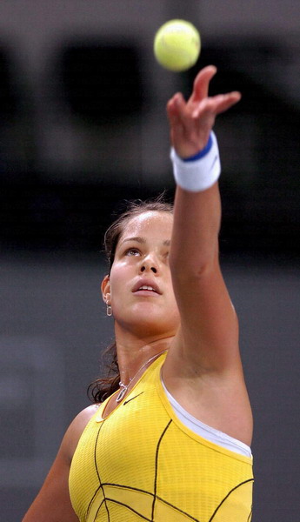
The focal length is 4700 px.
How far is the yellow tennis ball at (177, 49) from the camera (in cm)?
688.1
